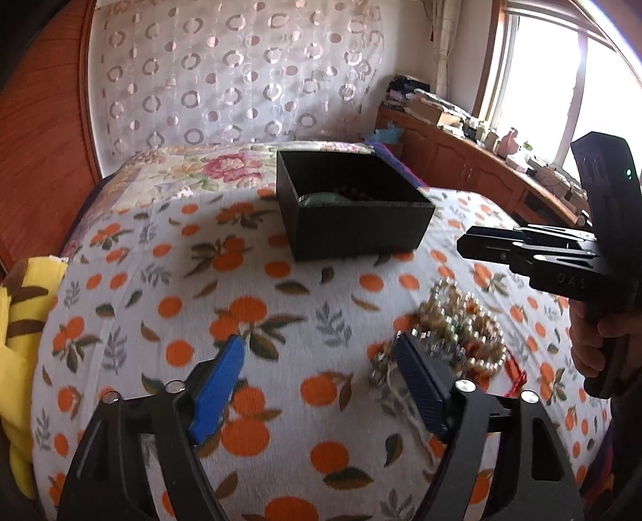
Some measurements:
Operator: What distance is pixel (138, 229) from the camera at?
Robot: Approximately 21.7 cm.
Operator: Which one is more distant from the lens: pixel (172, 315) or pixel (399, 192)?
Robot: Pixel (399, 192).
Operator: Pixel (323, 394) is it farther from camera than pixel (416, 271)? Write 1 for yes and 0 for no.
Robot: 0
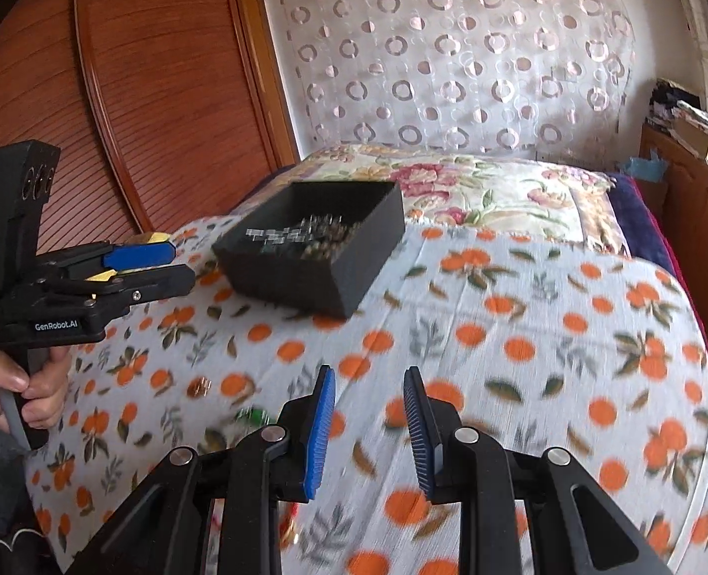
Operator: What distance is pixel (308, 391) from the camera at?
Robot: Approximately 18.6 cm.
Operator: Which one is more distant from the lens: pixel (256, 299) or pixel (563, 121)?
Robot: Pixel (563, 121).
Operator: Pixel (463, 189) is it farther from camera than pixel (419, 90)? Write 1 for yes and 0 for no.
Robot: 0
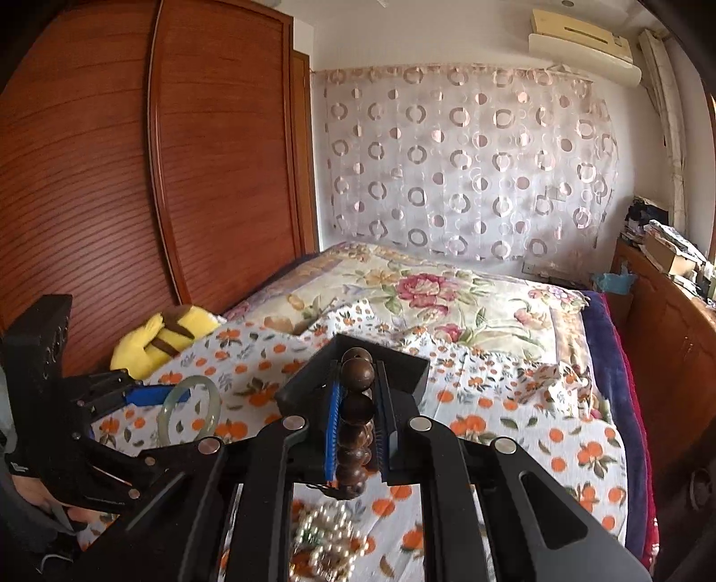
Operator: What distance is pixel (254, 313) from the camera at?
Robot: Approximately 88.9 cm.
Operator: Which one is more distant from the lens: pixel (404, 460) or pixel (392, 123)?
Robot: Pixel (392, 123).
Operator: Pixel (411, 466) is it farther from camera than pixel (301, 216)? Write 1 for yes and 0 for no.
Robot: 0
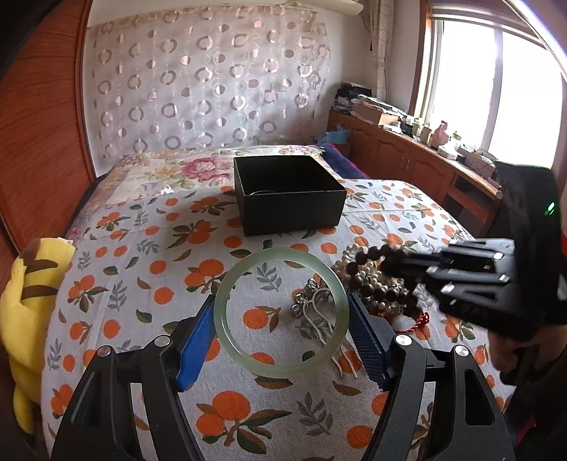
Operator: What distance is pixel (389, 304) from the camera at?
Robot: Approximately 17.8 cm.
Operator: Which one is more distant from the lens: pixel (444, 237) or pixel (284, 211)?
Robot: Pixel (444, 237).
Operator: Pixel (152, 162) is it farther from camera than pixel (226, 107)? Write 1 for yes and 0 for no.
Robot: 0
